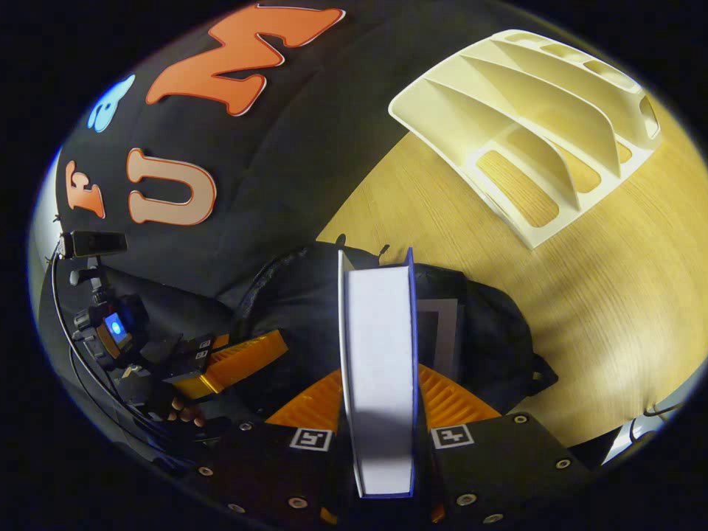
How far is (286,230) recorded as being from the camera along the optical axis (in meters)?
0.764

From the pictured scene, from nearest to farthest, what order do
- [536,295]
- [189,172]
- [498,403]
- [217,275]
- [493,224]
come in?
1. [498,403]
2. [536,295]
3. [493,224]
4. [189,172]
5. [217,275]

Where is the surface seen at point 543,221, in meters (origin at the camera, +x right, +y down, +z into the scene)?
(0.239, -0.067, 0.226)

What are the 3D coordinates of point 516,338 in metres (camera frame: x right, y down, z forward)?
(0.182, 0.093, 0.208)

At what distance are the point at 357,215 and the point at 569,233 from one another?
1.707ft

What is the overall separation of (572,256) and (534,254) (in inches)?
2.14

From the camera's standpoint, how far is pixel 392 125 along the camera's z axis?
1.614 ft

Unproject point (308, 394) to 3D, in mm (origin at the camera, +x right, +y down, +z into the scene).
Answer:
(-25, 75, 103)

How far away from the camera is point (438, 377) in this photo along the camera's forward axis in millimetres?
113

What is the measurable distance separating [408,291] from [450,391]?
6.4 centimetres

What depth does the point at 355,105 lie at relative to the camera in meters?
0.423

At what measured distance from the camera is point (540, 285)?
217 mm

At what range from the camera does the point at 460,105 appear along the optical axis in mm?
246

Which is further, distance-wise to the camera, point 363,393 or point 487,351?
point 487,351

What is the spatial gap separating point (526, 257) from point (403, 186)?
1.112ft

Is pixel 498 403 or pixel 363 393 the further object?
pixel 498 403

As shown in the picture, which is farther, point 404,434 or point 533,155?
point 533,155

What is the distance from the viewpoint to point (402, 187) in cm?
49.7

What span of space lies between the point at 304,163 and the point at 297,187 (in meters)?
0.091

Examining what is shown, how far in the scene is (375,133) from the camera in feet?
1.676

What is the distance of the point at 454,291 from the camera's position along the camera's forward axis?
0.298 metres

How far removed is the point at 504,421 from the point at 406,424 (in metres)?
0.050

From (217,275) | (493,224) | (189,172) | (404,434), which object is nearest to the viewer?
(404,434)
